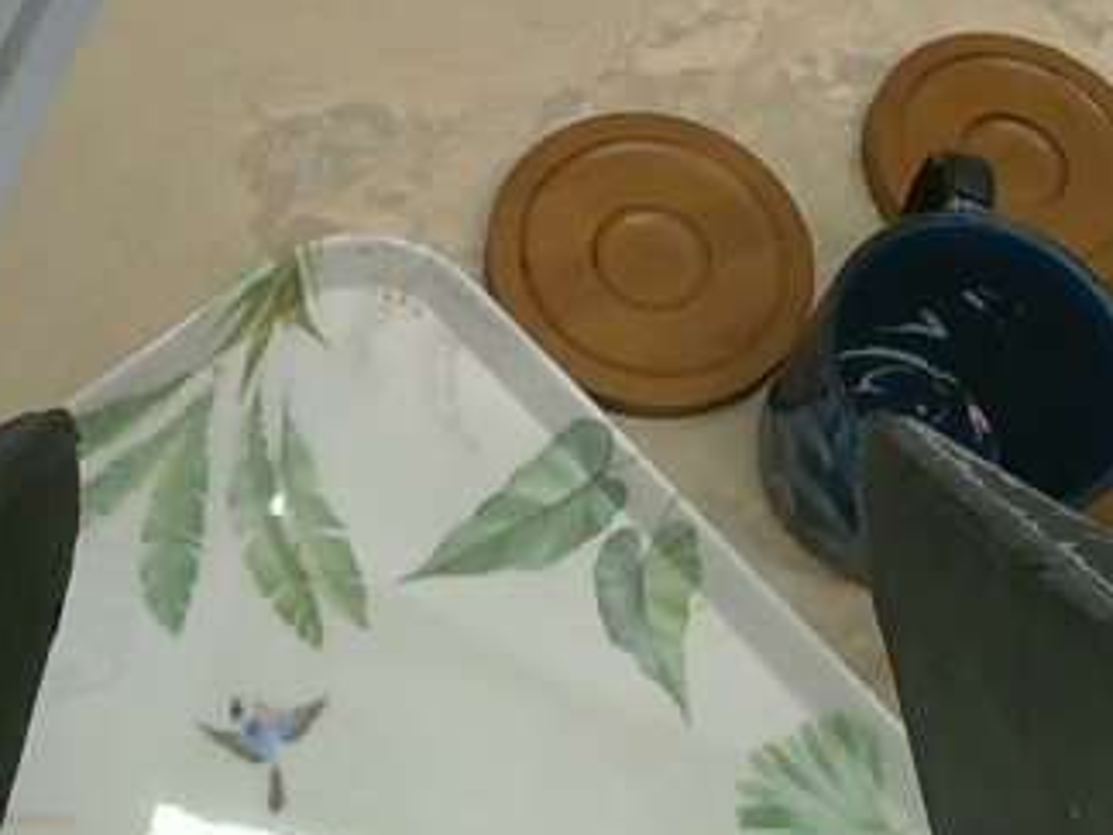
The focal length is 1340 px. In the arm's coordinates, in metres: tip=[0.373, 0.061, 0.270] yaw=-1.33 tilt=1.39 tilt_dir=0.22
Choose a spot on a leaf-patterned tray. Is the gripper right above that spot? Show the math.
Leaf-patterned tray: pixel (427, 737)
Where the gripper would land: (404, 790)
Error right in the image ~ 0.005 m
Error up in the image ~ 0.013 m
Image right, in the arm's axes = (cos(yaw), sin(yaw)) = (cos(-1.33), sin(-1.33)) = (0.238, -0.971)
Image up, in the arm's axes = (-sin(yaw), cos(yaw)) = (0.971, 0.238)
Move = error right * image right + error up * image up = 0.005 * (0.238, -0.971) + 0.013 * (0.971, 0.238) = (0.014, -0.002) m
New position = tip + move = (0.373, 0.061) + (0.014, -0.002) = (0.387, 0.059) m
Distance to move = sqrt(0.014**2 + (-0.002)**2) = 0.014 m
Lined up (within 0.02 m)? 0.014 < 0.02, so yes
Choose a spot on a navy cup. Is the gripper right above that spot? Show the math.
Navy cup: pixel (963, 324)
Where the gripper would land: (404, 790)
Error right in the image ~ 0.159 m
Error up in the image ~ 0.123 m
Image right, in the arm's axes = (cos(yaw), sin(yaw)) = (cos(-1.33), sin(-1.33)) = (0.238, -0.971)
Image up, in the arm's axes = (-sin(yaw), cos(yaw)) = (0.971, 0.238)
Move = error right * image right + error up * image up = 0.159 * (0.238, -0.971) + 0.123 * (0.971, 0.238) = (0.157, -0.125) m
New position = tip + move = (0.373, 0.061) + (0.157, -0.125) = (0.530, -0.064) m
Distance to move = sqrt(0.157**2 + (-0.125)**2) = 0.201 m
Lined up (within 0.02 m)? 0.201 >= 0.02, so no
